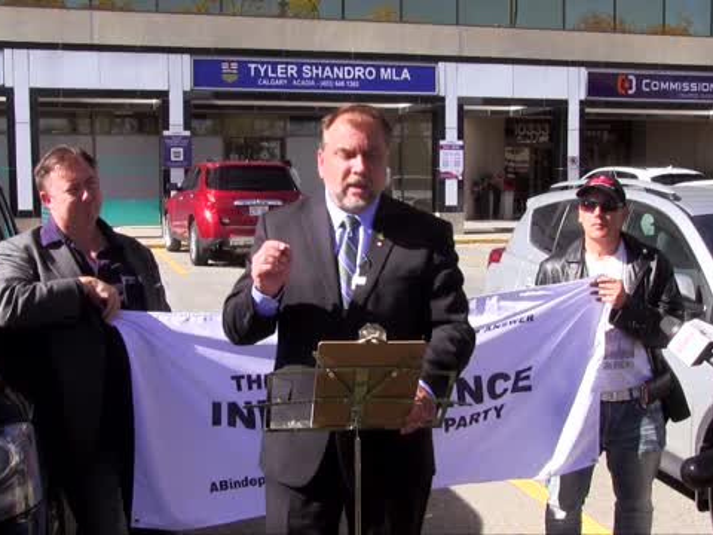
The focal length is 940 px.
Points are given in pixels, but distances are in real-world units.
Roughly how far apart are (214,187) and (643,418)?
41.8 feet

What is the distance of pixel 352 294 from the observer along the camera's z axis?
280cm

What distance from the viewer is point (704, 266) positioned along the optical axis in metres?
4.98

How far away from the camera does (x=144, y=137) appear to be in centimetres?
2828

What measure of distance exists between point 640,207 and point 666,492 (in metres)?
1.69

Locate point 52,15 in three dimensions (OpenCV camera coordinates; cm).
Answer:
(-745, -617, 2300)

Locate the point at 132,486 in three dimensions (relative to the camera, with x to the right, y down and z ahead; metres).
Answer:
(-0.95, 0.93, 3.97)

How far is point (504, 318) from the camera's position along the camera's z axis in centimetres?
439

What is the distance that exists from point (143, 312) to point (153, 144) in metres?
25.5

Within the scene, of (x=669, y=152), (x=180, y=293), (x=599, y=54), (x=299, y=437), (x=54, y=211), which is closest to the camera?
(x=299, y=437)

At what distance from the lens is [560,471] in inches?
164

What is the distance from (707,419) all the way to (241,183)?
12085mm

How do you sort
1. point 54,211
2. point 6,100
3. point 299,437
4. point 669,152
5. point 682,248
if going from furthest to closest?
point 669,152, point 6,100, point 682,248, point 54,211, point 299,437

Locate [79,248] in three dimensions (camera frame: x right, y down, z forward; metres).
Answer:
(-1.02, -0.07, 3.45)

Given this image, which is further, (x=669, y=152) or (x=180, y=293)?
(x=669, y=152)

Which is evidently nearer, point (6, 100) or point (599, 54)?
point (6, 100)

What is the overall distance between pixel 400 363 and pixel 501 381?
6.83ft

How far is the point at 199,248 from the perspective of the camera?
16.3m

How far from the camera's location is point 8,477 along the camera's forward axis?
2.72 metres

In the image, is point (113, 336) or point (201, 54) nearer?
point (113, 336)

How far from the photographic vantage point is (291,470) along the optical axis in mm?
2827

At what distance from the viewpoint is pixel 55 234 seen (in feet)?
11.2

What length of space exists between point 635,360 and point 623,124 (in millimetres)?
32045
